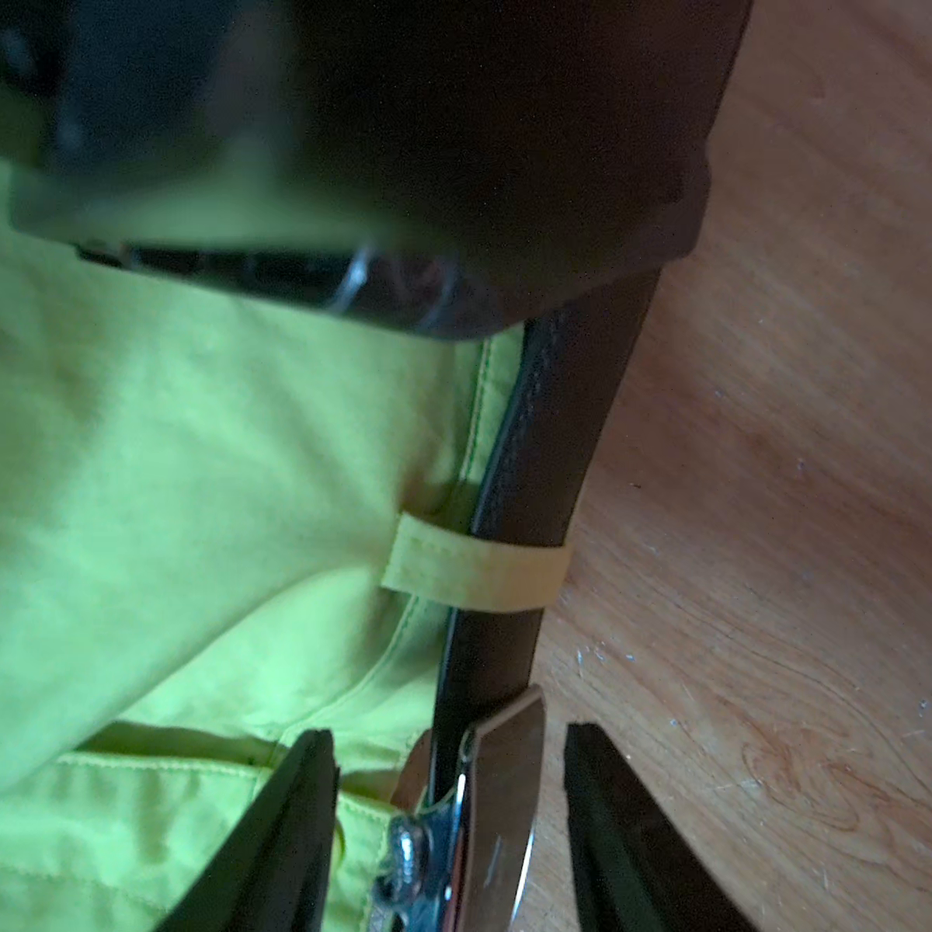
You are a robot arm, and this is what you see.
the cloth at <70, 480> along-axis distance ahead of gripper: 2 cm
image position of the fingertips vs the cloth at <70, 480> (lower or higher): Lower
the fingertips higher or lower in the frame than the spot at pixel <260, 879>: Higher
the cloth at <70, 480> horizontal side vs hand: Left
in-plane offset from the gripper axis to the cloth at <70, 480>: 7 cm left, then 4 cm up
